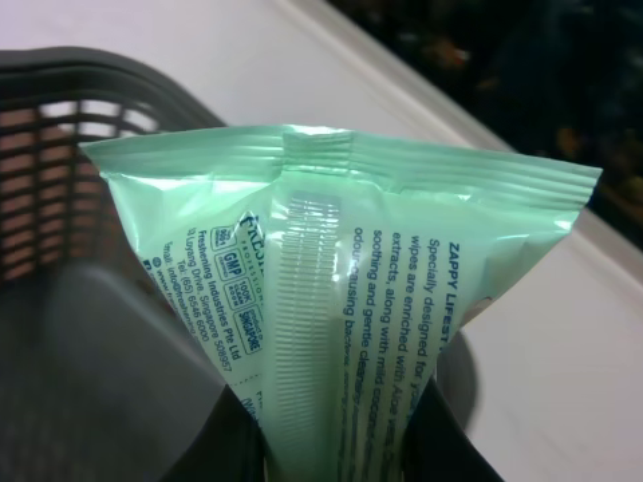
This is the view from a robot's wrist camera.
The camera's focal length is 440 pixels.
Is pixel 300,259 set back farther from the camera than pixel 157,350? (Y/N) N
Checking: how far is pixel 377,372 from my camera right now? Tell me briefly. Around 7 cm.
Tell me the distance from the viewpoint to pixel 198,63. Tell me briefly. That's 53 cm.
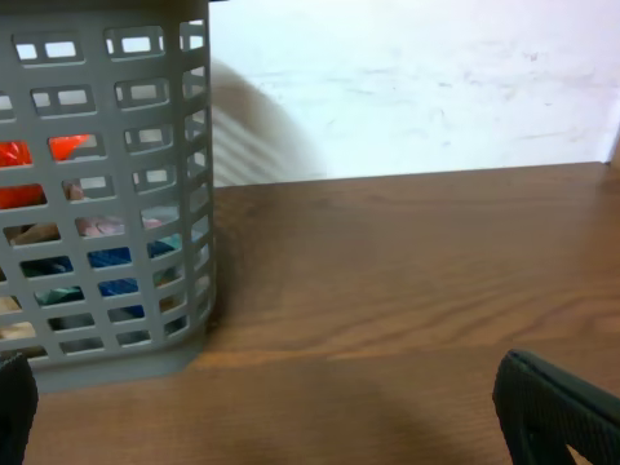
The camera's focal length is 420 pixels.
Is pixel 410,120 set back farther from the camera than pixel 163,114? (Y/N) Y
Checking: how far is pixel 610,336 from my camera right now? Tell me briefly. Around 35 cm.
Tell me the distance from the viewpoint to pixel 581,150. Tell me briefly. That's 66 cm.
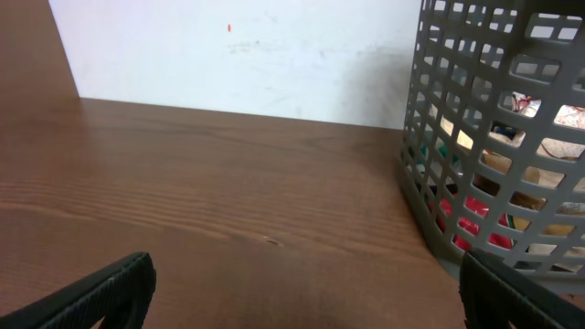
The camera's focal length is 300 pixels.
Is pixel 122,150 set back farther from the camera than pixel 235,293? (Y/N) Y
Checking: how far is pixel 518,166 from my camera right now? Tell me briefly. Around 21 cm.
Tell me the distance from the viewpoint to pixel 172,228. Tell me briefly. That's 33 cm.
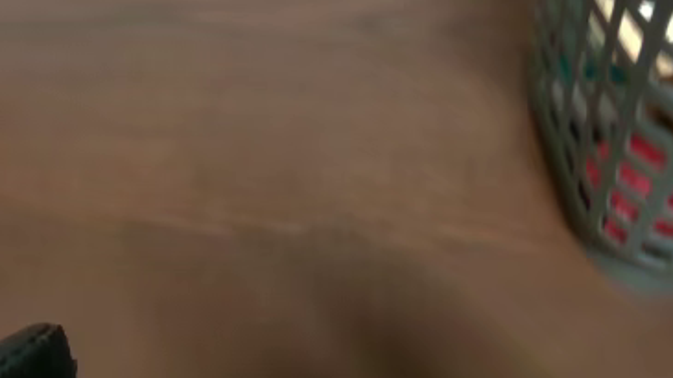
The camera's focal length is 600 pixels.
Is pixel 410,176 set back farther from the camera than pixel 87,54? (Y/N) N
Checking: how far is pixel 297,50 from my camera right now? Tell me briefly. Around 53 cm.
Tell me the distance from the viewpoint to pixel 600,214. Tell me briefly. That's 34 cm.
